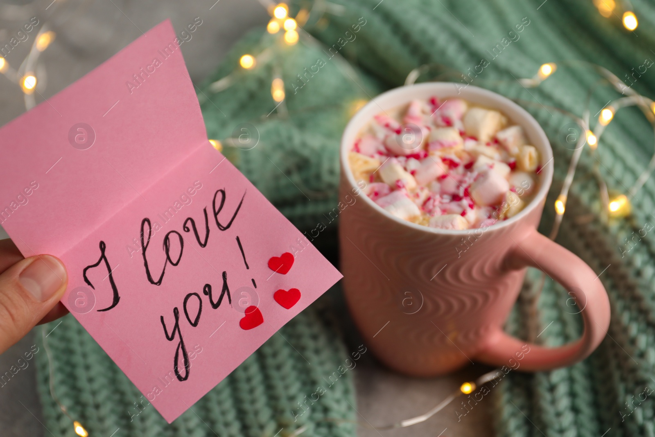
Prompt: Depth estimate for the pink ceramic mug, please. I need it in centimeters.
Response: Approximately 27.2 cm.

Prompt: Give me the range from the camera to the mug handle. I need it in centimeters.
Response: Approximately 26.7 cm.

